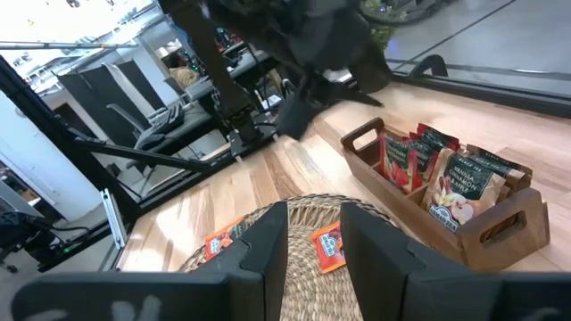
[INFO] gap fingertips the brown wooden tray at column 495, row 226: 18.7 cm
